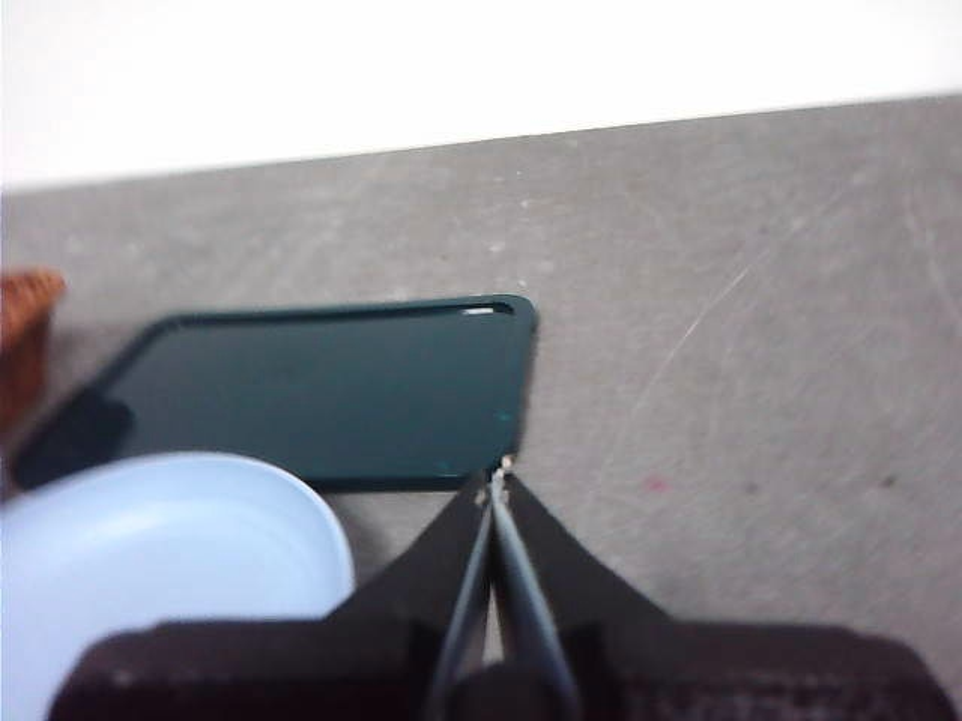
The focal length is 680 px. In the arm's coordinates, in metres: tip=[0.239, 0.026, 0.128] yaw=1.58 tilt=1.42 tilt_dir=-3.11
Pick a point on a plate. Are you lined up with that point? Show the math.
Plate: pixel (167, 558)
Spot straight below the gripper: below the picture
Offset right in the picture ≈ -0.159 m
Offset up in the picture ≈ 0.119 m
Picture right, in the arm's axes = (cos(yaw), sin(yaw)) = (cos(1.58), sin(1.58)) = (-0.009, 1.000)
Picture up, in the arm's axes = (-sin(yaw), cos(yaw)) = (-1.000, -0.009)
Move = offset right × picture right + offset up × picture up = -0.159 × (-0.009, 1.000) + 0.119 × (-1.000, -0.009) = (-0.118, -0.160) m
Target = tip + move = (0.239, 0.026) + (-0.118, -0.160) = (0.121, -0.134) m
Distance to move = √((-0.118)² + (-0.160)²) = 0.199 m
Lined up (within 0.02 m)? 0.199 ≥ 0.02, so no
